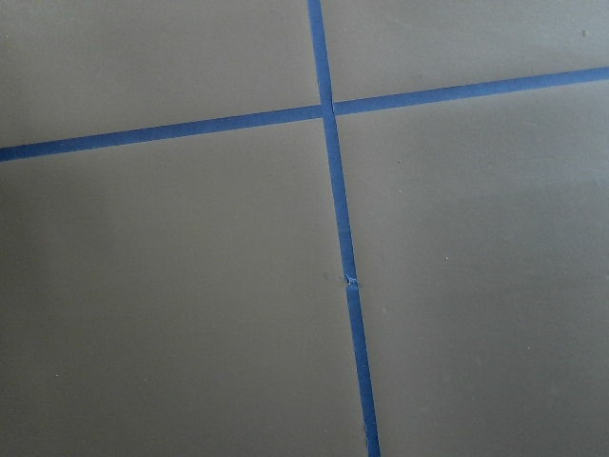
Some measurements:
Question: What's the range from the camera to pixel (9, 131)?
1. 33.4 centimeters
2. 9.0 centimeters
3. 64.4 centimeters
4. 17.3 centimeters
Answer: 1. 33.4 centimeters

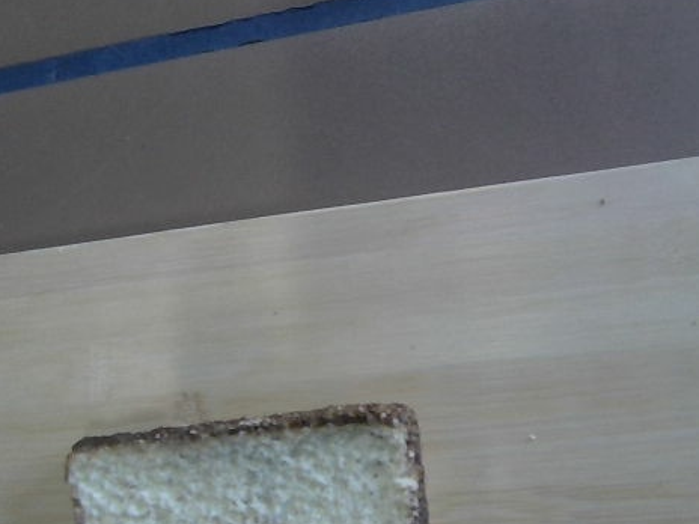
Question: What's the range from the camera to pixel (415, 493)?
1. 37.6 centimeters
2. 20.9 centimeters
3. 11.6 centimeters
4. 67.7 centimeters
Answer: 2. 20.9 centimeters

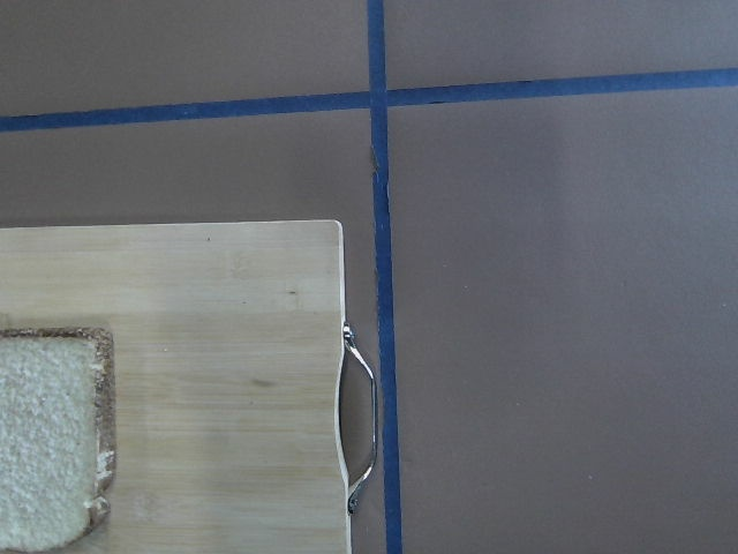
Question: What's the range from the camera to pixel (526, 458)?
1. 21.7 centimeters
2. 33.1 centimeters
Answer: 2. 33.1 centimeters

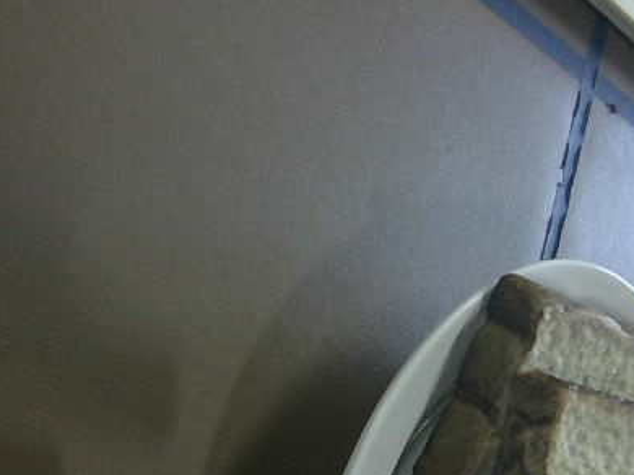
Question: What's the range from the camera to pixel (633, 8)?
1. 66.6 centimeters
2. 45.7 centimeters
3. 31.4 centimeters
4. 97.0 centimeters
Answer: 3. 31.4 centimeters

